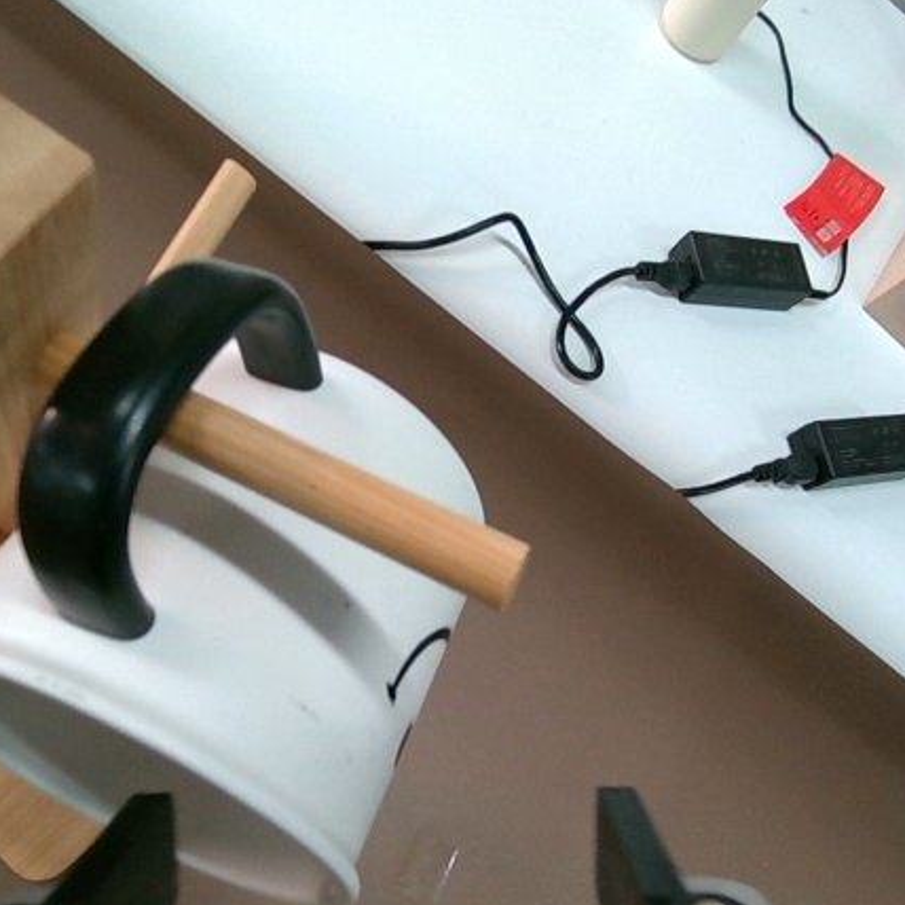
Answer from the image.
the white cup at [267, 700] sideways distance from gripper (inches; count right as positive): -0.7
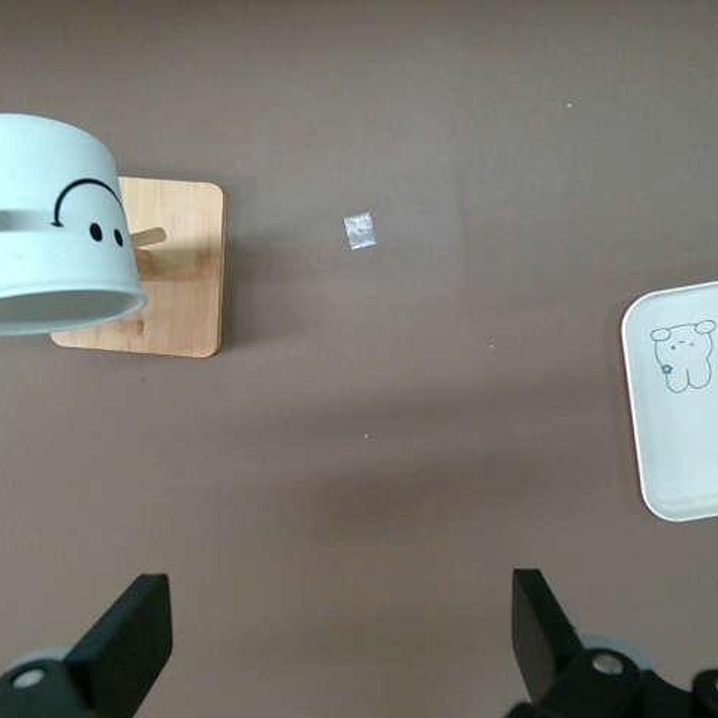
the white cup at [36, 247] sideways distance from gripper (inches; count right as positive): -5.7
